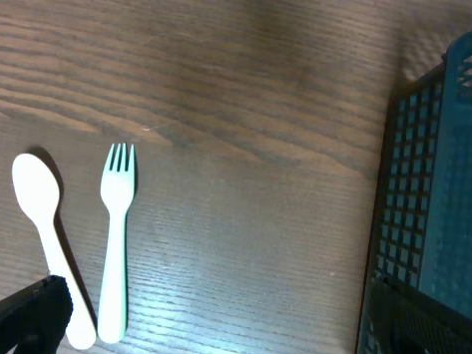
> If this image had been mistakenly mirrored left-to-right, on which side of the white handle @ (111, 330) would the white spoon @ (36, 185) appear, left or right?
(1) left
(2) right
(2) right
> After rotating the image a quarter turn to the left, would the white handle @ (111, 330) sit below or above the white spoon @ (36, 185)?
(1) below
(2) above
(2) above
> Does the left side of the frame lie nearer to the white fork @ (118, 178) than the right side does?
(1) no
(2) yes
(2) yes
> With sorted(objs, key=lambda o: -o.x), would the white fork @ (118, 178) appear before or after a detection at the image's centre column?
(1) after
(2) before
(1) after
